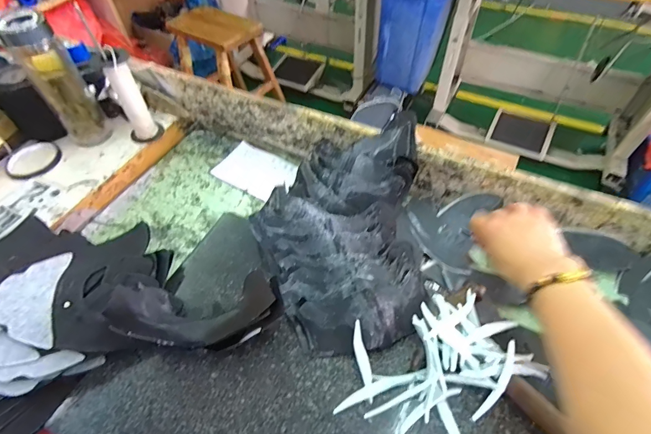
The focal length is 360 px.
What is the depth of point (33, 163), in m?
0.648
